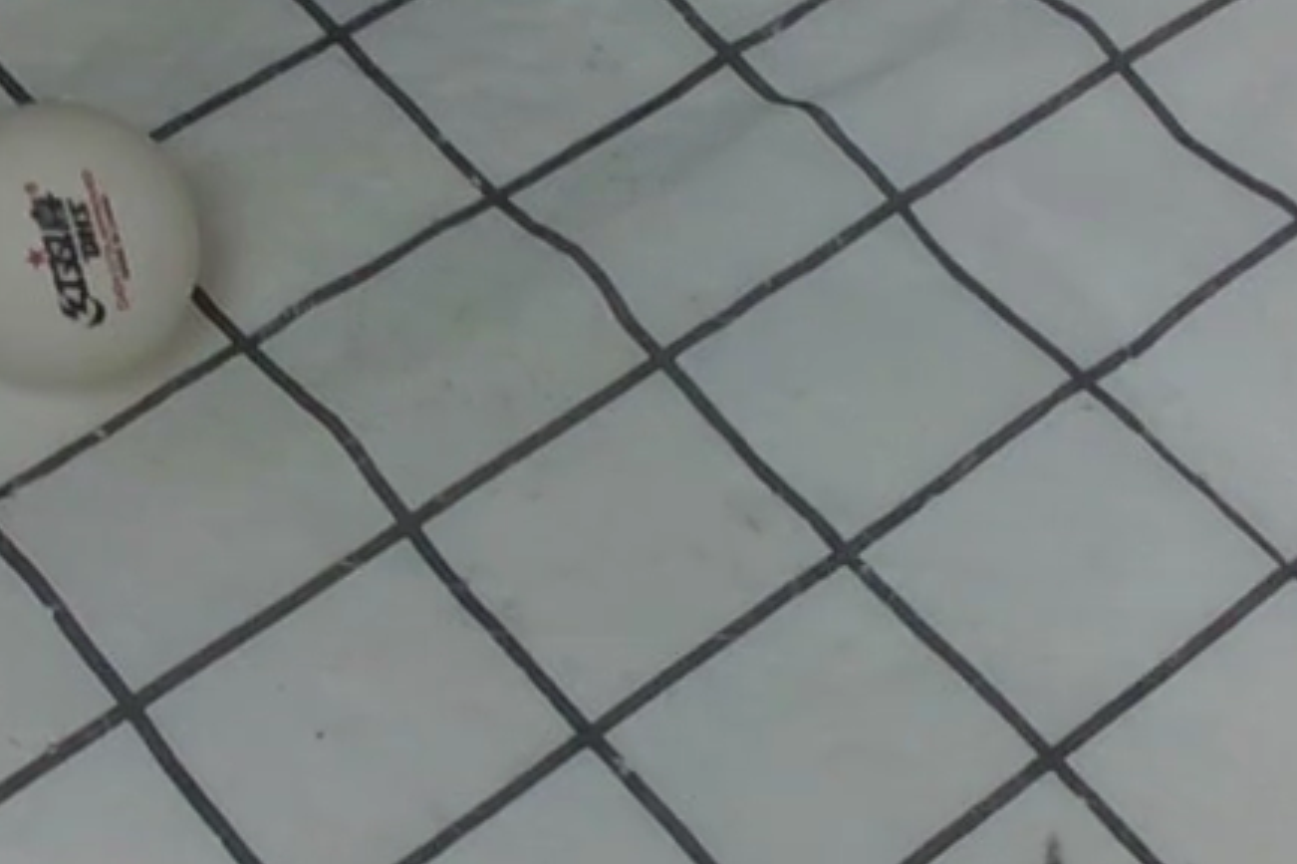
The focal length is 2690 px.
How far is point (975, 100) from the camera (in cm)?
43.1
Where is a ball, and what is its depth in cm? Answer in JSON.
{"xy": [55, 225], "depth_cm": 36.2}
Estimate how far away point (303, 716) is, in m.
0.364
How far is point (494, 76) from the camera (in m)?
0.428
